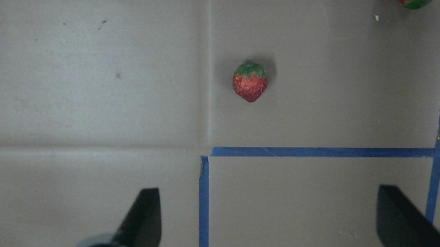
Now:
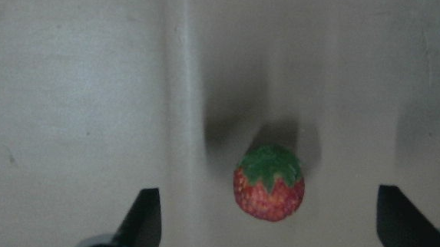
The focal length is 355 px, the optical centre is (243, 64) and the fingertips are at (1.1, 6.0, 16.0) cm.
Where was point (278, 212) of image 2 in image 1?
[254, 90]
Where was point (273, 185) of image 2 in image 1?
[251, 76]
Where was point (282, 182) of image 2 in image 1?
[256, 75]
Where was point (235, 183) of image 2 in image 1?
[233, 81]
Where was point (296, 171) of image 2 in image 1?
[262, 72]
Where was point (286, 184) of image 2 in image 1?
[257, 76]
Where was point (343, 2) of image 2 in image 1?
out of view
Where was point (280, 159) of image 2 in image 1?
[255, 67]
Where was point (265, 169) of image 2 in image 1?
[247, 69]
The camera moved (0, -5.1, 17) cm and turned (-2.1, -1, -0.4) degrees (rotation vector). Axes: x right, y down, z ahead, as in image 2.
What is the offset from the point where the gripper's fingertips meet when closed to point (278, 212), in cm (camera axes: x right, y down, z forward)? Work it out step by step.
Match in image 1: (254, 90)
Lens distortion: small
Without the rotation = (254, 90) rotated by (2.1, 1, 0.4) degrees = (260, 77)
Parallax in y = 77 - 212 = -135 px
Pixels from centre = 77 - 64 = 13 px
Depth = (focal length * move down - pixels from centre * move ahead) / parallax = (355 * (-5.1) - 13 * 17) / (-135) = (-1810.5 - 221) / (-135) = -2031.5 / (-135) = 15.0 cm
Right of the camera = (x - centre x) * depth / focal length = (278 - 243) * 15.0 / 355 = 1.5 cm
Down from the camera = (y - centre y) * depth / focal length = (212 - 64) * 15.0 / 355 = 6.3 cm
Offset = (right, down, depth) - fingertips = (1.5, 6.3, 15.0) - (1.1, 6.0, 16.0) = (0.4, 0.3, -1.0) cm
Would the fingertips close on that exact spot? yes
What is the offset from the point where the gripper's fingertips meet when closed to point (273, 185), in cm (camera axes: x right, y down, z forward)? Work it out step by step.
Match in image 1: (251, 76)
Lens distortion: small
Without the rotation = (251, 76) rotated by (2.1, 1, 0.4) degrees = (257, 63)
Parallax in y = 63 - 185 = -122 px
Pixels from centre = 63 - 64 = -1 px
Depth = (focal length * move down - pixels from centre * move ahead) / parallax = (355 * (-5.1) - (-1) * 17) / (-122) = (-1810.5 - (-17)) / (-122) = -1793.5 / (-122) = 14.7 cm
Right of the camera = (x - centre x) * depth / focal length = (273 - 243) * 14.7 / 355 = 1.2 cm
Down from the camera = (y - centre y) * depth / focal length = (185 - 64) * 14.7 / 355 = 5.0 cm
Offset = (right, down, depth) - fingertips = (1.2, 5.0, 14.7) - (1.1, 6.0, 16.0) = (0.1, -1.0, -1.3) cm
Would the fingertips close on that exact spot? maybe
